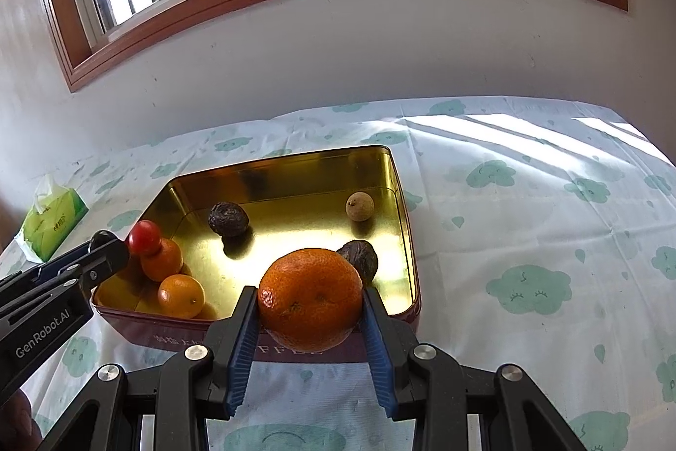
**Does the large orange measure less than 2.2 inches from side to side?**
Yep

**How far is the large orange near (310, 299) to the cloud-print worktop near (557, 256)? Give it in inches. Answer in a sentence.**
That's roughly 8.3 inches.

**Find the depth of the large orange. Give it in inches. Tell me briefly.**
About 4.0 inches from the camera.

